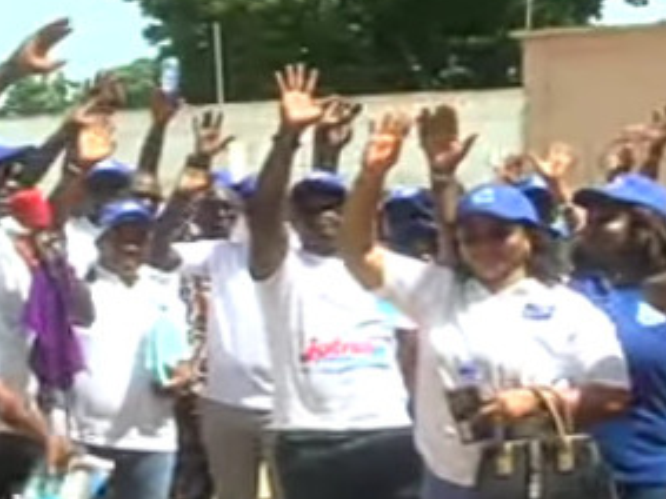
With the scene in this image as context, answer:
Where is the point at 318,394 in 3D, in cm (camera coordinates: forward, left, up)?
(713, 5, -48)

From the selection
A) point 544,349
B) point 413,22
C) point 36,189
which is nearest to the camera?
point 544,349

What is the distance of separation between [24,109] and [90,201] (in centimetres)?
2162

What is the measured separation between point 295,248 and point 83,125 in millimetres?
820

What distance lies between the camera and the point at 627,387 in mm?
5971

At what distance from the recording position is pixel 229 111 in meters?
22.8

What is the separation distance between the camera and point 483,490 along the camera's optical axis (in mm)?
5761

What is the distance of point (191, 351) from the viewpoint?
27.6 ft

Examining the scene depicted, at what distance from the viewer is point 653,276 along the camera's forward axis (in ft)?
20.8

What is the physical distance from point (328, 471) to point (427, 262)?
0.90 m

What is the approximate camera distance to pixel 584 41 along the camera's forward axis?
62.5 ft

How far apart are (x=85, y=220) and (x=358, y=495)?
194 cm

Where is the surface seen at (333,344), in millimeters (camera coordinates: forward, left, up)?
(7214, 0, -319)

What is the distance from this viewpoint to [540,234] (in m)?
6.01

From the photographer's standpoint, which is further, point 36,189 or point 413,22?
point 413,22

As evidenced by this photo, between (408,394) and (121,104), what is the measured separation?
4.89 feet

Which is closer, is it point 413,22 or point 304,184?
point 304,184

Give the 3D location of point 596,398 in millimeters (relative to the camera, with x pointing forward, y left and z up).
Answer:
(5881, -716, -406)

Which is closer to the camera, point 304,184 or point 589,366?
point 589,366

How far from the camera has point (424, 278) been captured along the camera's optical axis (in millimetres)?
6030

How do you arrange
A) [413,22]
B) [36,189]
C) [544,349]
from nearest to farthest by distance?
[544,349] → [36,189] → [413,22]

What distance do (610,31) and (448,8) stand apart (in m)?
23.4

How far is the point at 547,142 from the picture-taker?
18806mm
